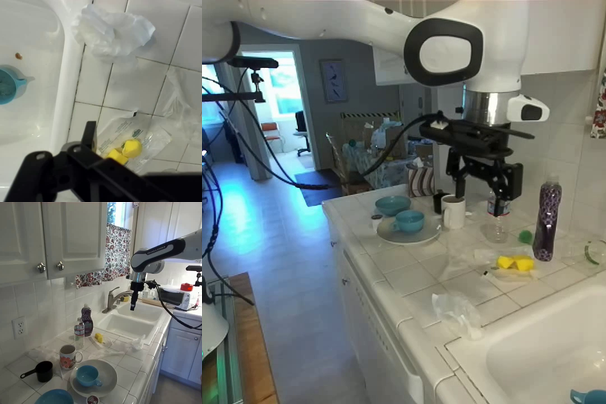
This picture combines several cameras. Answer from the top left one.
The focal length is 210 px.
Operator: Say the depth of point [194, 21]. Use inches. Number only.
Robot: 14.4
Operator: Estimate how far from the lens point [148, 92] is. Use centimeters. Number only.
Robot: 41.0
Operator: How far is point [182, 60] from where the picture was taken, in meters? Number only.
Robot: 0.390
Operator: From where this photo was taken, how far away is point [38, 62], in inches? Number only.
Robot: 21.8
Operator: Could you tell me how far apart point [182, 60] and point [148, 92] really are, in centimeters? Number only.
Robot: 8.9
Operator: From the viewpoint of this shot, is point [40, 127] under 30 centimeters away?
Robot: No
